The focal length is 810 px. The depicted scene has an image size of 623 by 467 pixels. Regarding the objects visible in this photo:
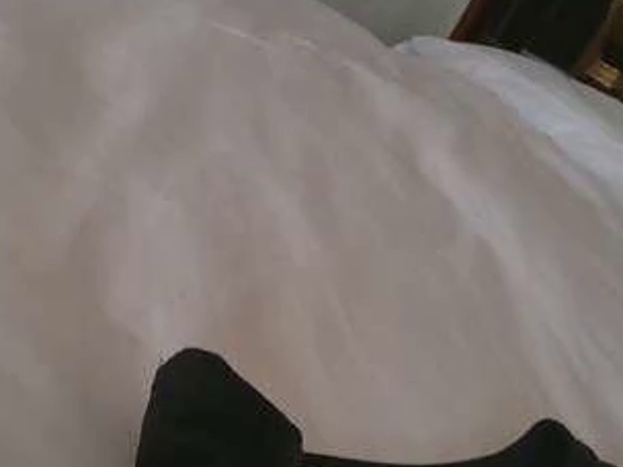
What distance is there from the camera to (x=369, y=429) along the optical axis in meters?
0.313

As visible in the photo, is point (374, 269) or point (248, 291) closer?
point (248, 291)

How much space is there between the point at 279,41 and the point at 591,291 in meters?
0.376

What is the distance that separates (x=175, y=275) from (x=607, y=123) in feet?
3.137

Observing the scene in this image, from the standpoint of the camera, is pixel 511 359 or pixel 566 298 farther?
pixel 566 298

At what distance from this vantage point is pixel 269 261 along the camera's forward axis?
38.8 centimetres

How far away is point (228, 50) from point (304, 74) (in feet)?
0.271

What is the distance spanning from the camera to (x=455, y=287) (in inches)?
18.77

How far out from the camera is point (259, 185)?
46.0cm

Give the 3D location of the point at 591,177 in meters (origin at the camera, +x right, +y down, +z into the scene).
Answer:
(0.342, -0.066, 1.032)

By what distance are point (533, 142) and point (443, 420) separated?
79.6cm

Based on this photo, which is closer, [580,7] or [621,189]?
[621,189]

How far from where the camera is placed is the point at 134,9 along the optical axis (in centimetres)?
63.1

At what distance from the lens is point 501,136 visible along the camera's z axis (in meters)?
0.969

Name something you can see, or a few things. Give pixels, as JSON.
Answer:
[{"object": "black fabric", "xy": [212, 425]}]

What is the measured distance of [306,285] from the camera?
386 mm

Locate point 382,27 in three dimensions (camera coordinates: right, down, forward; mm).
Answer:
(282, -832, 3422)

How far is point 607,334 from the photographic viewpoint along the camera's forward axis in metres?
0.529
